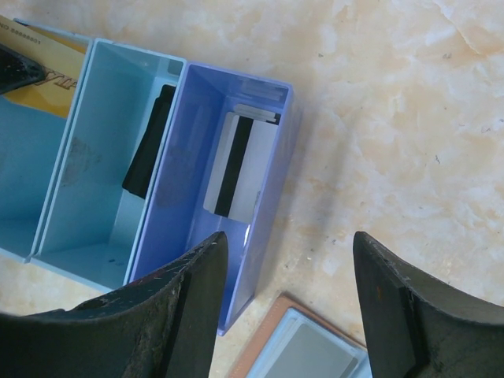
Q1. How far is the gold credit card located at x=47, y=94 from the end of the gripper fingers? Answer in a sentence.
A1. The fingertips are 24.2 centimeters from the gold credit card located at x=47, y=94.

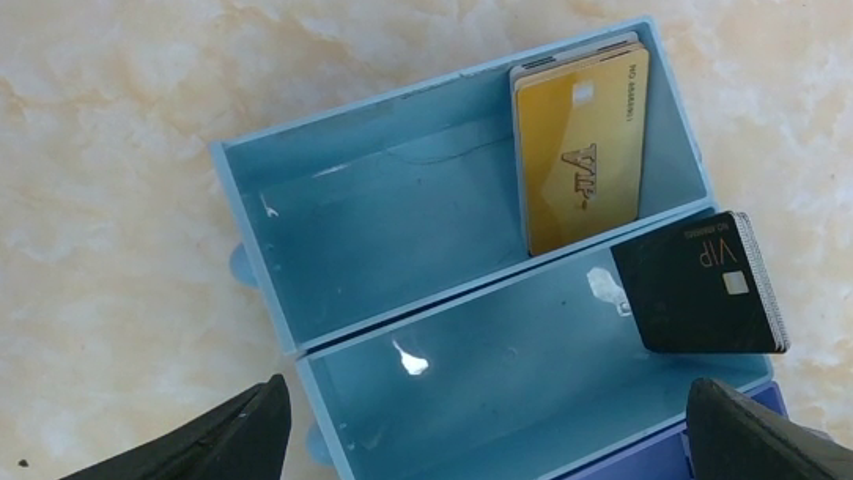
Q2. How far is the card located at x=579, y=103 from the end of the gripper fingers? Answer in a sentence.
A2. The fingertips are 15.0 centimeters from the card located at x=579, y=103.

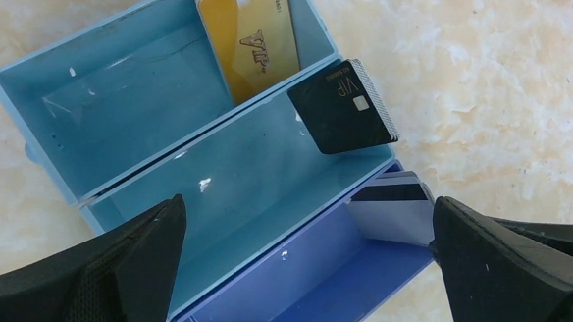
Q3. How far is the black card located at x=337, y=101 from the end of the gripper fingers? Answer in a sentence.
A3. The fingertips are 13.4 centimeters from the black card located at x=337, y=101.

